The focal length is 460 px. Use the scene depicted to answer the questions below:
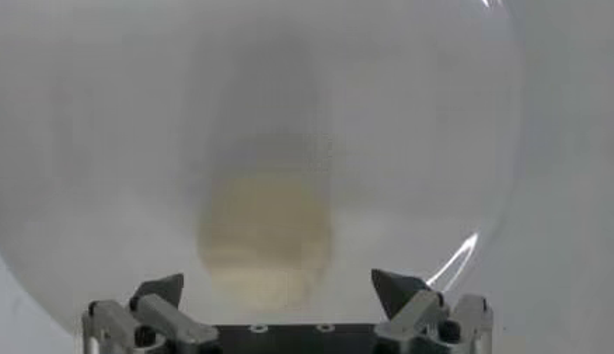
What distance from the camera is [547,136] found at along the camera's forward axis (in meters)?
0.339

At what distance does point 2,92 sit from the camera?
8.60 inches

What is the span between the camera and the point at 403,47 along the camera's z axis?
289mm

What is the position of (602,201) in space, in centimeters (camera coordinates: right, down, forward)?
(21.6, 1.8, 36.2)

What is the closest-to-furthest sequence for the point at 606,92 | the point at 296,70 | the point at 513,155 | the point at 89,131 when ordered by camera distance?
the point at 89,131, the point at 296,70, the point at 513,155, the point at 606,92

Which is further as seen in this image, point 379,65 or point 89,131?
point 379,65

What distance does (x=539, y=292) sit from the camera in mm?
351

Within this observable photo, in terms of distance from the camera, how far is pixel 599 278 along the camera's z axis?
0.369m

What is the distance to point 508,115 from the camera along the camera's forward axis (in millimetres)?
301

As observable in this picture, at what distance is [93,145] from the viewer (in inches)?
9.39

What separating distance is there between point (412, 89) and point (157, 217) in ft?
0.567

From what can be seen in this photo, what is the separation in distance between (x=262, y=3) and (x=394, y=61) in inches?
3.45

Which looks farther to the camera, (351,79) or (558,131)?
(558,131)

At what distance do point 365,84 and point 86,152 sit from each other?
0.545ft

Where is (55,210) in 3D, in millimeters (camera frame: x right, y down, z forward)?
(-135, 18, 235)

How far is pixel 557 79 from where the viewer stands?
0.336 meters

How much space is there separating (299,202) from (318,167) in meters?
0.024

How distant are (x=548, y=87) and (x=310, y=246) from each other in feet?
0.656

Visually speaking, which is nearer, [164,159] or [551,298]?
[164,159]

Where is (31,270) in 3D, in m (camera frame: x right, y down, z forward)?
(-0.148, 0.050, 0.234)

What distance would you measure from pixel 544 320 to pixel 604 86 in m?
0.175

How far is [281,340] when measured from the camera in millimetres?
156

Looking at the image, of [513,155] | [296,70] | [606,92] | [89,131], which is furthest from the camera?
[606,92]
